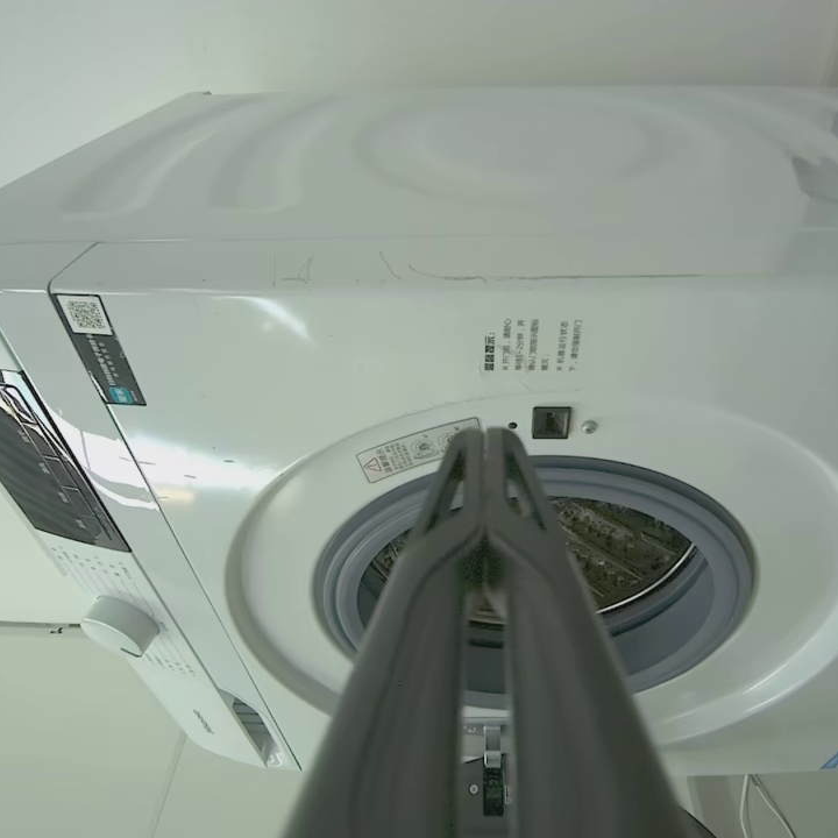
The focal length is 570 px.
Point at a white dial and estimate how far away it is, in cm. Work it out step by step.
Location: (116, 624)
Edges: (90, 609), (149, 645)
Apparent span = sqrt((149 - 90)^2 + (645 - 609)^2) = 69 px
Physical span: about 5.4 cm
Depth = focal length * physical span / apparent span = 570 * 5.4 / 69 = 44.6 cm
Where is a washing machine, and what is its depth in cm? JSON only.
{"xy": [825, 312], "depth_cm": 27.0}
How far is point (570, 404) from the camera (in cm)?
32.8
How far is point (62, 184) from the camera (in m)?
0.37
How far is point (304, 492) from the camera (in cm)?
37.5
